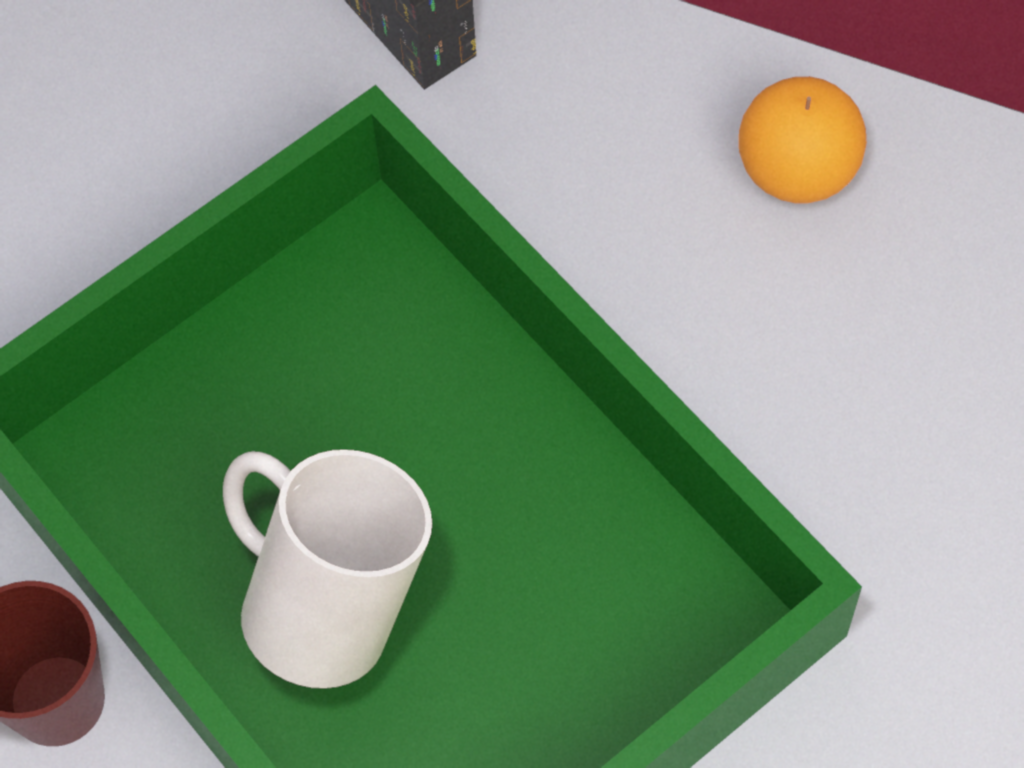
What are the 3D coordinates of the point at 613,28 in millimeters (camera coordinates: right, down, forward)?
(62, -218, 1428)

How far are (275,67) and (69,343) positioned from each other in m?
0.246

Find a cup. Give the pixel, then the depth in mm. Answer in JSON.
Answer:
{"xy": [48, 664], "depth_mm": 1253}

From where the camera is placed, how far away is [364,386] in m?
1.322

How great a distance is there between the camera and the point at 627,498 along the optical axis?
4.225ft

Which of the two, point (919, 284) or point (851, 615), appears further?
point (919, 284)

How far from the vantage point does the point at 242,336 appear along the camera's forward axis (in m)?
1.338

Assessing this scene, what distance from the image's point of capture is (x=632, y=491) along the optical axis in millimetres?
1290

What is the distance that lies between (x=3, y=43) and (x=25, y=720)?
18.52 inches

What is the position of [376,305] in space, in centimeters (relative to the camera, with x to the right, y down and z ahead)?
(-7.8, -4.5, 134.5)

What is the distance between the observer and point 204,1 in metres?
1.444

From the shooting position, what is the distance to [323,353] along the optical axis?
4.370 feet

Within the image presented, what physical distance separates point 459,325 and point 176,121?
0.224 m

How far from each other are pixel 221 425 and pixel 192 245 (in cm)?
10.4

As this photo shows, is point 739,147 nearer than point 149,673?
No

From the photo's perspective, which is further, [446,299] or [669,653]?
[446,299]

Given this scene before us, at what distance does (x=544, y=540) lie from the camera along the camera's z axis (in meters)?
1.278

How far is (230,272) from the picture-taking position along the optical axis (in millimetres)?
1339
